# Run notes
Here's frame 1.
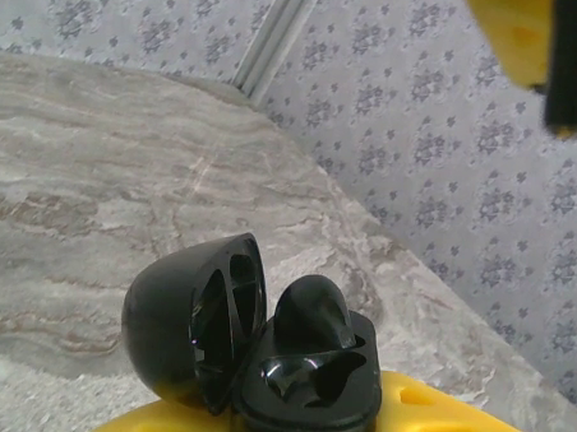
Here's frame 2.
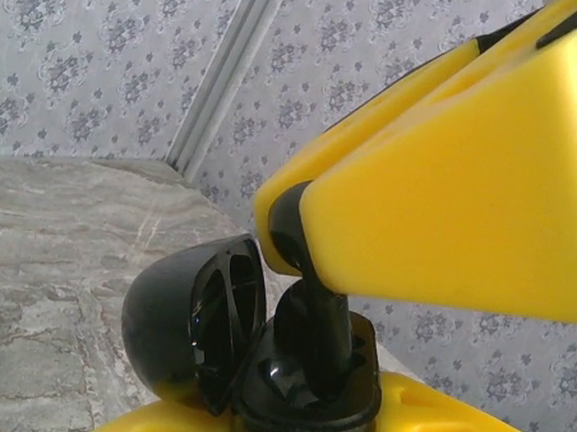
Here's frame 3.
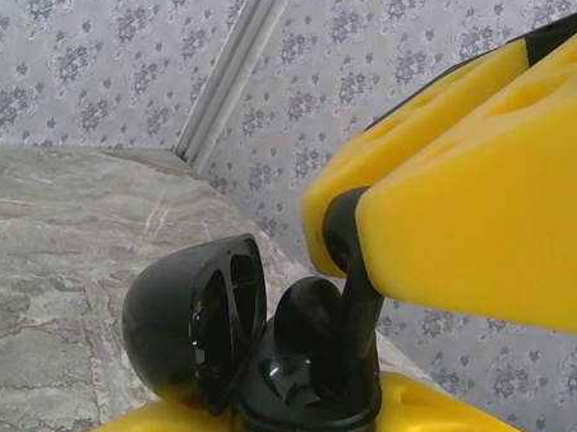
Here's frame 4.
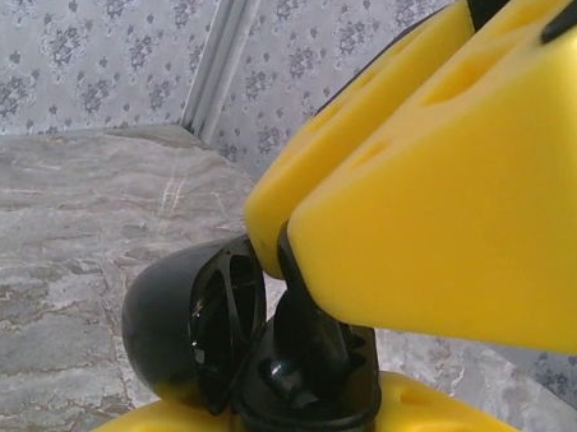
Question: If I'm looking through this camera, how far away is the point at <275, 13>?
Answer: 74.6 cm.

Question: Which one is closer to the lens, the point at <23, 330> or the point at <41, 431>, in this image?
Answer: The point at <41, 431>.

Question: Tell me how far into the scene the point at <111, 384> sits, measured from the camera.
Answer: 34.9 cm.

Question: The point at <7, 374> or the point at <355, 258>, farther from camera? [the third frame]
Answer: The point at <7, 374>.

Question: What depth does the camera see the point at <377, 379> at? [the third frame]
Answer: 7.2 cm.

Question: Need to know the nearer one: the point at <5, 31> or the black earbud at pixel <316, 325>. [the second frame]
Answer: The black earbud at pixel <316, 325>.

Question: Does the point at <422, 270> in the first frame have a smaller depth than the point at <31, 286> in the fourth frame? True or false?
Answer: False.

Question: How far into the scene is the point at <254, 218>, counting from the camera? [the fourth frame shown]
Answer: 8.6 cm.

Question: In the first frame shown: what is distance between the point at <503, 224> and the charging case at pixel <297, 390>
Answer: 63.2 cm.

